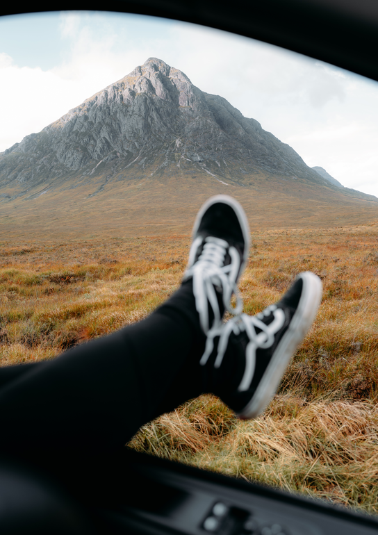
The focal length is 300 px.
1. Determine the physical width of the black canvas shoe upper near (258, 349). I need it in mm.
115 millimeters
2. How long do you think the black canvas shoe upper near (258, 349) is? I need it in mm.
242 millimeters
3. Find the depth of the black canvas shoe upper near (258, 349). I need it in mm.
478 millimeters
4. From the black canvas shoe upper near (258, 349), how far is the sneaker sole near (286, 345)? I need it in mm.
59 millimeters
